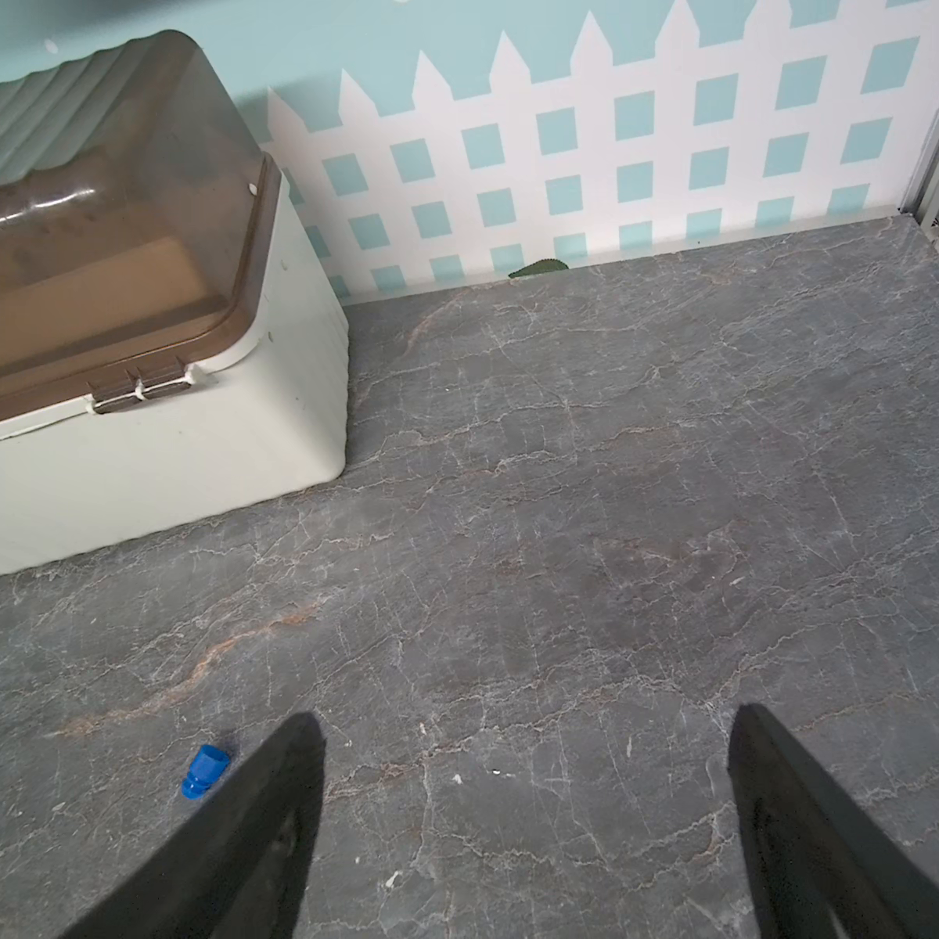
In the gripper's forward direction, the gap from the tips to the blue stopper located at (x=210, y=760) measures 12.1 cm.
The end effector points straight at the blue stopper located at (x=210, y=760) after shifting 16.8 cm left and 17.6 cm down.
